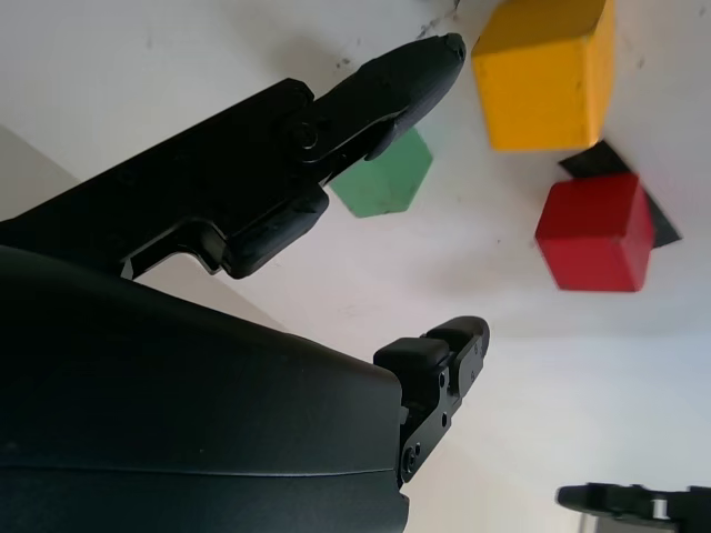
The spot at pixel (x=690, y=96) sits 19.6 centimeters from the camera.
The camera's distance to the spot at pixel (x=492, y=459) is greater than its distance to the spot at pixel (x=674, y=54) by 59.9 centimeters.
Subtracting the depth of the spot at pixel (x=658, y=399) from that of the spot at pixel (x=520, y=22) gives -22.9 centimeters.
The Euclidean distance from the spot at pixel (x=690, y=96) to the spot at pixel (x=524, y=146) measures 7.8 centimeters.
